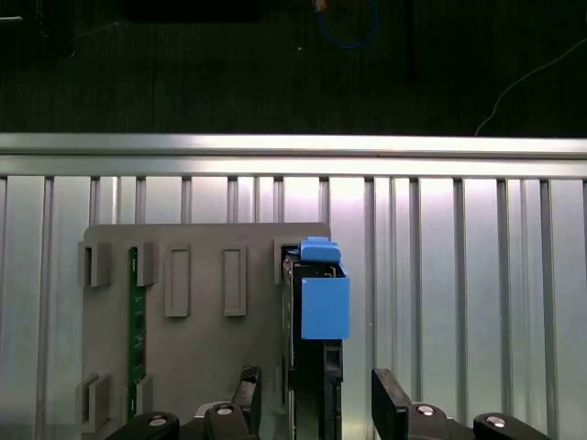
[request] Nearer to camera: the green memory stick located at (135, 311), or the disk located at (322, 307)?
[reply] The disk is the nearer one.
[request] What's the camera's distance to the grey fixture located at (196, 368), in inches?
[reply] About 11.8 inches from the camera.
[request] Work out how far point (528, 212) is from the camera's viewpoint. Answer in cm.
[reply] Depth: 32.0 centimeters.
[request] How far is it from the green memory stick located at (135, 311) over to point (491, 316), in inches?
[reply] About 11.8 inches, straight-line.
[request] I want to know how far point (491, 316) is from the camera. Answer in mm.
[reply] It's 315 millimeters away.
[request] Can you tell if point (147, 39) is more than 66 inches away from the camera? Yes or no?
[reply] No
